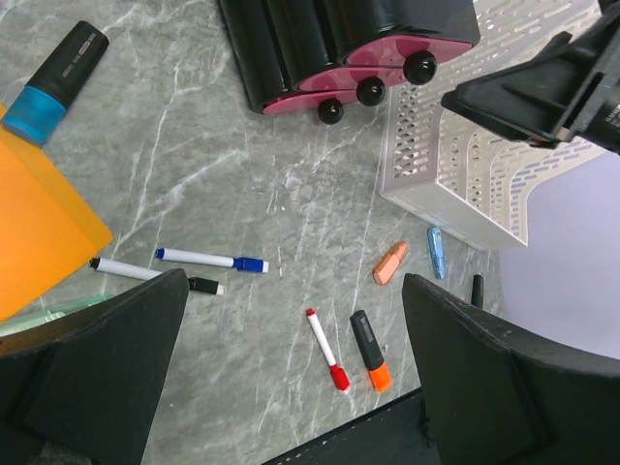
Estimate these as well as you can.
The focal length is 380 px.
Q: Which horizontal direction in the camera image points from the orange folder toward the black knob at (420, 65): right or left?
[A] right [B] left
A: A
Q: From which side of the photo should a sideways-moving cover start so that the black knob stays visible longer than the orange folder, right or left?
[A] right [B] left
A: B
Q: If the photo were flipped upside down, which of the black knob or the orange folder would end up nearer the bottom edge?
[A] the black knob [B] the orange folder
A: A
